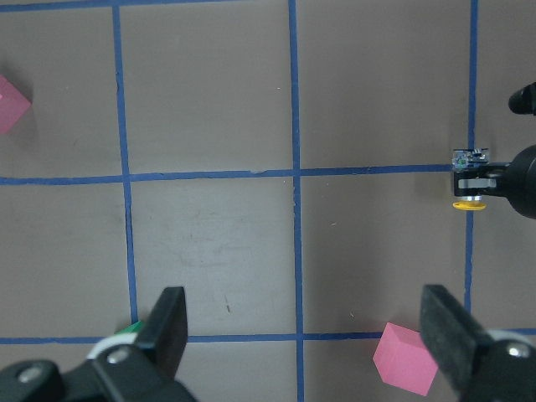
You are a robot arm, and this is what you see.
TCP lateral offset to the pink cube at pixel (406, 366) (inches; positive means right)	5.9
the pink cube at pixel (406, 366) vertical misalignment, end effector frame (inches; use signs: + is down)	9.5
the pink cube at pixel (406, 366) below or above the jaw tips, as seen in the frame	below
